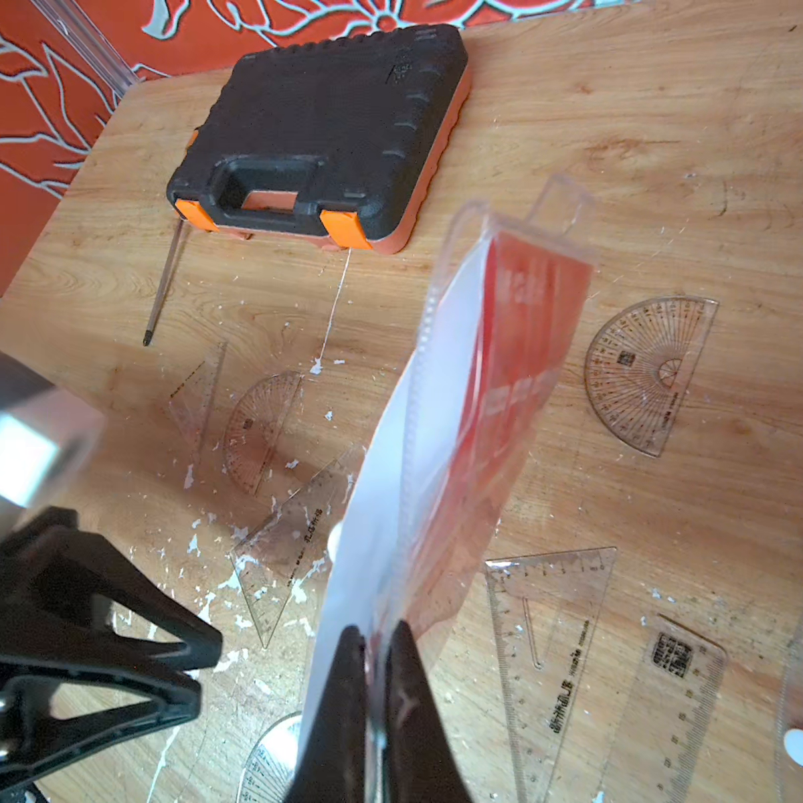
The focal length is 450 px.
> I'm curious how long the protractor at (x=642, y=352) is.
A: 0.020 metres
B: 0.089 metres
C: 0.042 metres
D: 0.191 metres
B
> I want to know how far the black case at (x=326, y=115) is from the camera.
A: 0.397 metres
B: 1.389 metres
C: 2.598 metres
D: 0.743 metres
A
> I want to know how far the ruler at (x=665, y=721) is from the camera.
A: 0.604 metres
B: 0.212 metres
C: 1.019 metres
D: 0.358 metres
B
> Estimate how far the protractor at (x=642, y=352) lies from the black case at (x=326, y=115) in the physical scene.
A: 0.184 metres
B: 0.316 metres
B
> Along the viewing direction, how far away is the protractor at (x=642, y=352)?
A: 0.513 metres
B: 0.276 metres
B
